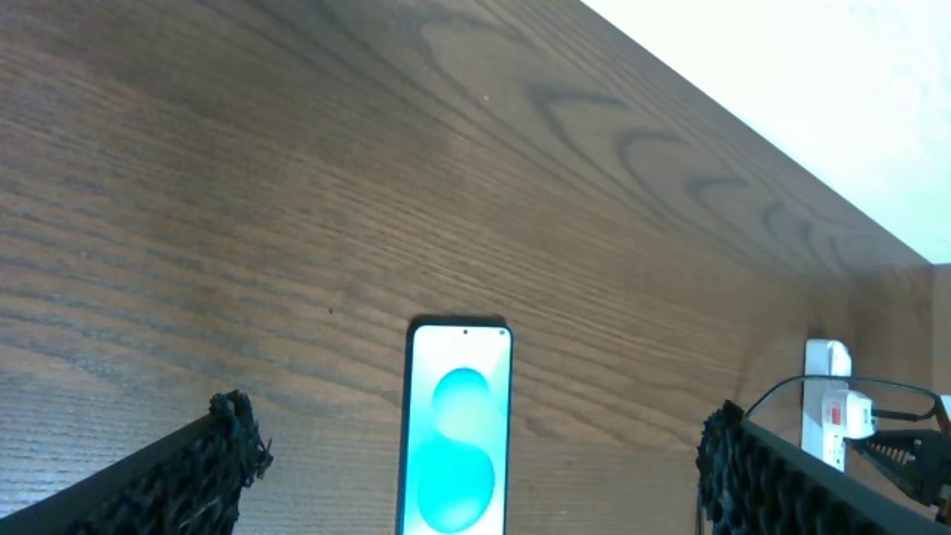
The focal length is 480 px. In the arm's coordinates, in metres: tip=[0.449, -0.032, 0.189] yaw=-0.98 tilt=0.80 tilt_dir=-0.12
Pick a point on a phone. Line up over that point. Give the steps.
Phone: pixel (456, 384)
Spot straight below the gripper: (274, 365)
Gap right in the picture ~ 0.107 m
Gap up in the picture ~ -0.015 m
Picture right, in the arm's axes = (cos(yaw), sin(yaw)) = (cos(-0.98), sin(-0.98)) = (0.557, -0.830)
Picture up, in the arm's axes = (-sin(yaw), cos(yaw)) = (0.830, 0.557)
Move = gap right * picture right + gap up * picture up = 0.107 * (0.557, -0.830) + (-0.015) * (0.830, 0.557) = (0.047, -0.097) m
Target = tip + move = (0.449, -0.032) + (0.047, -0.097) = (0.496, -0.129) m
Length of the move = sqrt(0.047**2 + (-0.097)**2) = 0.108 m
Lined up before the move (within 0.02 m)? 0.108 >= 0.02, so no
